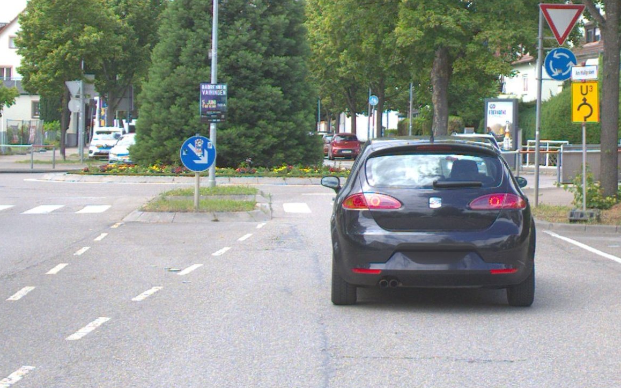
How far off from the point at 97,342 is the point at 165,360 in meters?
1.14

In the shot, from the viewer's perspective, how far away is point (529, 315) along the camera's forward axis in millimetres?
15173

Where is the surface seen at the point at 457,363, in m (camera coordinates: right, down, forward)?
(0.96, 1.11, 12.09)

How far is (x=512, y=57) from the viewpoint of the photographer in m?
73.4

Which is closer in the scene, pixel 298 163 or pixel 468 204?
pixel 468 204

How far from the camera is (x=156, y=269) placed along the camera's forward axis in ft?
65.8

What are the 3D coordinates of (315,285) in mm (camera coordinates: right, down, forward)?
(50, 889, 18016)

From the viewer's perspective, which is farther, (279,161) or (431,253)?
(279,161)

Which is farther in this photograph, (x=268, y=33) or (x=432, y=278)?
(x=268, y=33)

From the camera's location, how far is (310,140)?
53.8 m

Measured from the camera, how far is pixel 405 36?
74.7 m

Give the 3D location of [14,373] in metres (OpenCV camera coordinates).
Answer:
(-1.82, 1.10, 11.42)

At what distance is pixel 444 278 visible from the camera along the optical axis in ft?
47.6

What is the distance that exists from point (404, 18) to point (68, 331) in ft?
205

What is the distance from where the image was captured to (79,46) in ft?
263

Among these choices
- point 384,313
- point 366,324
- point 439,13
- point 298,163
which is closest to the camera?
point 366,324

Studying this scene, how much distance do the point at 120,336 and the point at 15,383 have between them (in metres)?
2.56

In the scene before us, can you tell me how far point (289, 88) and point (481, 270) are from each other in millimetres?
38894

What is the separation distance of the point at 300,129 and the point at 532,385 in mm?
42421

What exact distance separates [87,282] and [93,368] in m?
6.87

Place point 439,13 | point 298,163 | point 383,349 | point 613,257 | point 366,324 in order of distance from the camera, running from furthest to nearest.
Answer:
point 439,13 → point 298,163 → point 613,257 → point 366,324 → point 383,349

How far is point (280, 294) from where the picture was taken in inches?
679

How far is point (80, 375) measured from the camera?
1141 cm
